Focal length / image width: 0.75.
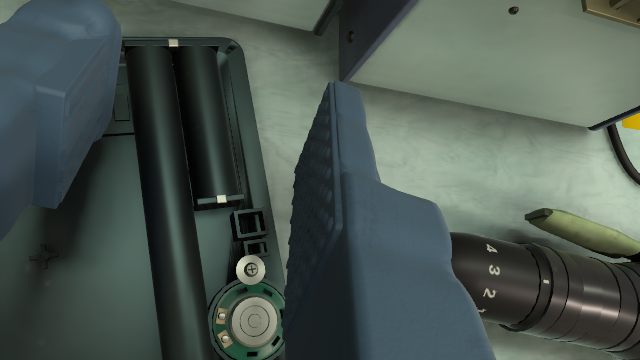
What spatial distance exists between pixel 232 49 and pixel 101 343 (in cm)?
10.5

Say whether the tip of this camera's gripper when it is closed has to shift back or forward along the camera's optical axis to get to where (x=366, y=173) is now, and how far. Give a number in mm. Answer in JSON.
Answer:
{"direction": "back", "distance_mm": 48}

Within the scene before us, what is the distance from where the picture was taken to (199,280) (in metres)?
0.141

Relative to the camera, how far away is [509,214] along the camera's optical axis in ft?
0.651

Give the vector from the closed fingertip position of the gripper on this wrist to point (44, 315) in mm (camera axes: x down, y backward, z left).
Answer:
(53, 12, 72)

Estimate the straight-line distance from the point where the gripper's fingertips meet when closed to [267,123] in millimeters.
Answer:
33

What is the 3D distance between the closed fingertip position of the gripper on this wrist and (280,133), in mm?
31

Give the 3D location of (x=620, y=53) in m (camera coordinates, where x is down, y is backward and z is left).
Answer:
(-0.042, -0.162, -0.101)

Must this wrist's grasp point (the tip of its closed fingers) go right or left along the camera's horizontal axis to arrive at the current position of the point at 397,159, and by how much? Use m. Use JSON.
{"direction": "right", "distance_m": 0.033}

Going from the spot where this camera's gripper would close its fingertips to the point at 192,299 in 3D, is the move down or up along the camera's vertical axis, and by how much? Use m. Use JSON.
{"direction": "down", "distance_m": 0.050}

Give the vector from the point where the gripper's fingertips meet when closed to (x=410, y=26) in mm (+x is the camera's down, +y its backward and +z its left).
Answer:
(-31, -5, -31)

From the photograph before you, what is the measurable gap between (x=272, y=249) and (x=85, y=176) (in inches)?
2.41

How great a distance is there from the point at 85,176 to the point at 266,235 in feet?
0.189

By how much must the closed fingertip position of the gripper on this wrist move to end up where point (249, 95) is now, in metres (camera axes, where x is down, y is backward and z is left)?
(-0.013, -0.025, 0.021)

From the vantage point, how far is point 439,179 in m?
0.191

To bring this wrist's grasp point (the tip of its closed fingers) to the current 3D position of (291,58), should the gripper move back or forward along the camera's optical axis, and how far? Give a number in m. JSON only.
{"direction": "forward", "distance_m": 0.039}

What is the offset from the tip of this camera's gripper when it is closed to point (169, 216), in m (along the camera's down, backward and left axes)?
(0.027, 0.003, 0.041)

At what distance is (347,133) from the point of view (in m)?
0.108

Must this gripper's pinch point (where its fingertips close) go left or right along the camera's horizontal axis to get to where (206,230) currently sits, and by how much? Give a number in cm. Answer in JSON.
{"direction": "left", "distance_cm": 3.3}

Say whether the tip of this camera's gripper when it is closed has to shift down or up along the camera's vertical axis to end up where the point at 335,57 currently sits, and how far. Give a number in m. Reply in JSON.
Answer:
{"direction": "up", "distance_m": 0.032}
